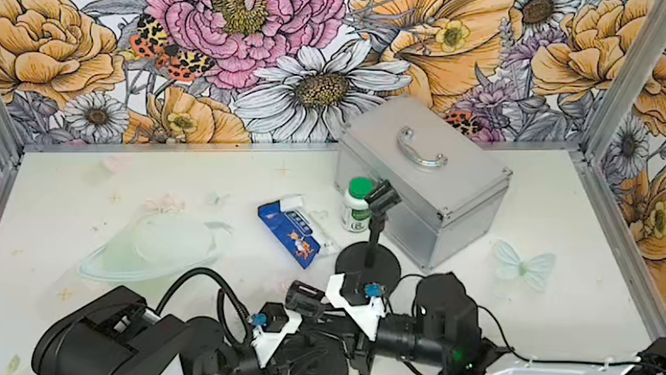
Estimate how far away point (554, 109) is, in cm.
121.4
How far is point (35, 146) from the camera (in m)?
1.274
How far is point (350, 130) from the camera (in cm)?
104.5
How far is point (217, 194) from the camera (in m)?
1.151
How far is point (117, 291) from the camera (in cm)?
63.0
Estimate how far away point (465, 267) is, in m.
1.071
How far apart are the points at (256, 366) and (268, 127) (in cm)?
56.6
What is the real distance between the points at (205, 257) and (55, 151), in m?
0.446
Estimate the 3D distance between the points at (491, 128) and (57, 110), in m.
0.878
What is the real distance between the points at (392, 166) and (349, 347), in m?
0.340
